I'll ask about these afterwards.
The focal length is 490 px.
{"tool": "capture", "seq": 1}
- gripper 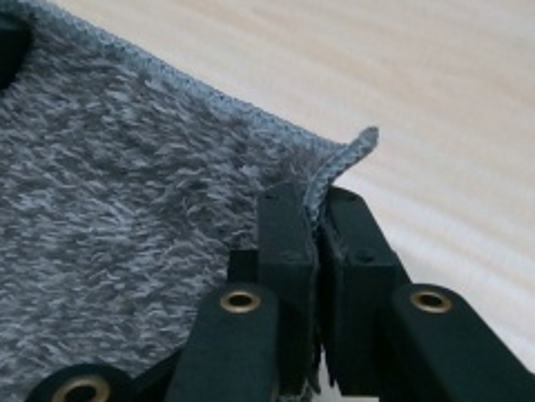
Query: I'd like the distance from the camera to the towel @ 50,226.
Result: 12.5 cm
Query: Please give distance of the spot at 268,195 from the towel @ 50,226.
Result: 6.5 cm
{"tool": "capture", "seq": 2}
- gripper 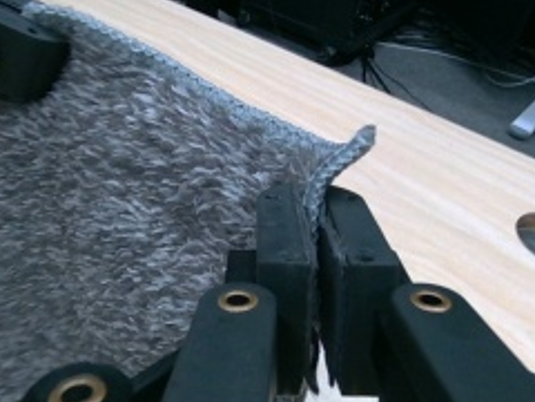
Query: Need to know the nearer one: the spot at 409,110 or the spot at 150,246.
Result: The spot at 150,246
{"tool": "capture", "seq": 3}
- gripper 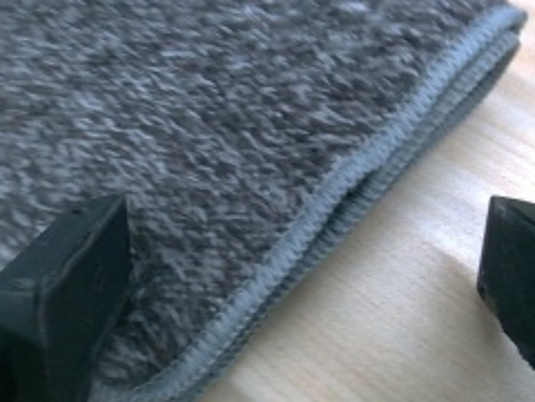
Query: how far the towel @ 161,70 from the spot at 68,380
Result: 7.1 cm
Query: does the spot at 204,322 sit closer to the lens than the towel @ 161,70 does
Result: Yes
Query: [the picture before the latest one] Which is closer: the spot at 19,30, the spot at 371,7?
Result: The spot at 19,30
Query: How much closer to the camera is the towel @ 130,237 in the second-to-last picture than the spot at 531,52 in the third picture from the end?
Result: 11.3 cm
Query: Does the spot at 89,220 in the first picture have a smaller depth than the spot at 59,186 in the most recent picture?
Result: No
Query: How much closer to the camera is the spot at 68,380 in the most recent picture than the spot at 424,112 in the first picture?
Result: 14.2 cm
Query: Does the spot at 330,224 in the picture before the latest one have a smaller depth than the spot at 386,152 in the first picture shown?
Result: Yes
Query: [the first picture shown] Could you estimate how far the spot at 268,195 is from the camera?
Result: 9.5 cm
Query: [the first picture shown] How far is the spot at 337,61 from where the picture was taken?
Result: 22.5 cm
